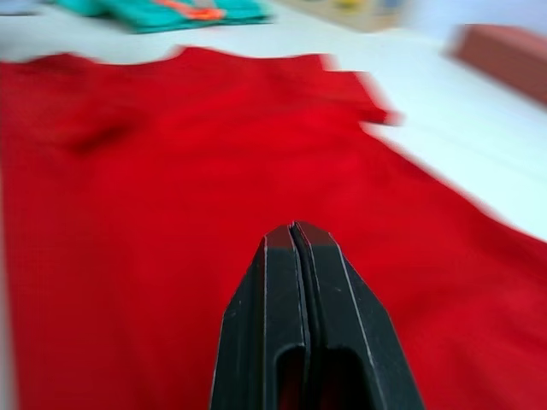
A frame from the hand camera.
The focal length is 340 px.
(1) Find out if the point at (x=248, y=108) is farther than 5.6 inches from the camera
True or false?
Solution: True
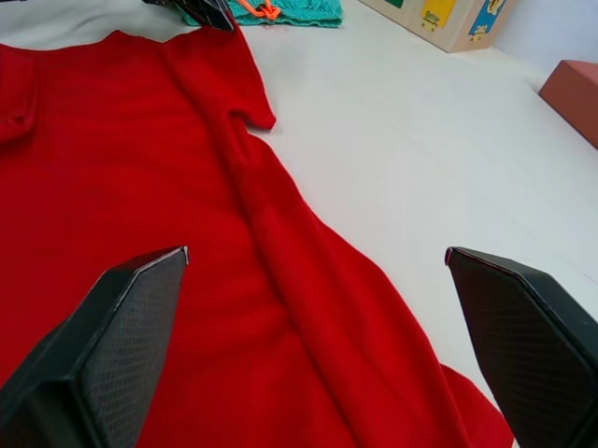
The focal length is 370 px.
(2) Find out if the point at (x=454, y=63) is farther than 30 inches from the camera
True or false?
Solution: False
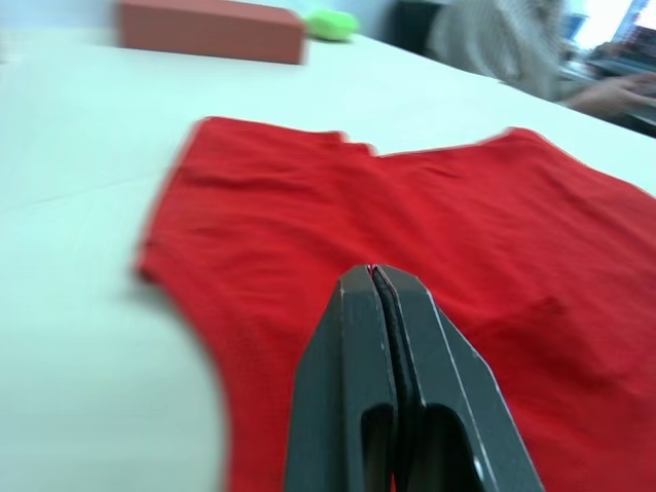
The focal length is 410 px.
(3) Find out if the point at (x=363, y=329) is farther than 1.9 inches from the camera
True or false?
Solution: True
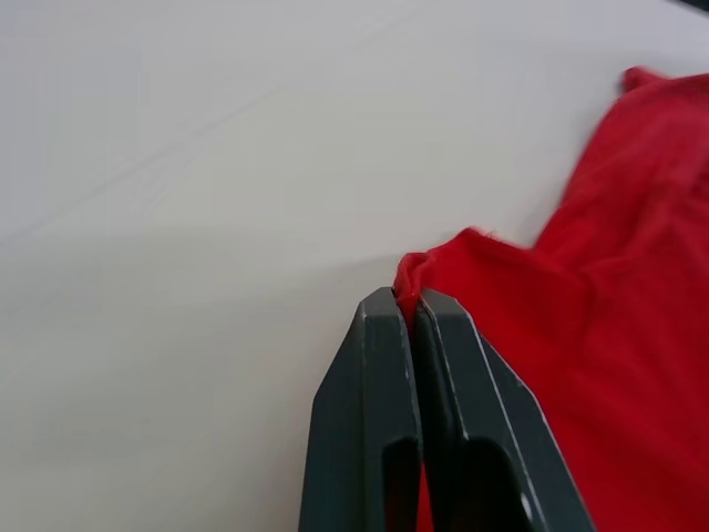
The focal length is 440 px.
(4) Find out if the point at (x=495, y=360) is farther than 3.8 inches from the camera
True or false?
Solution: False
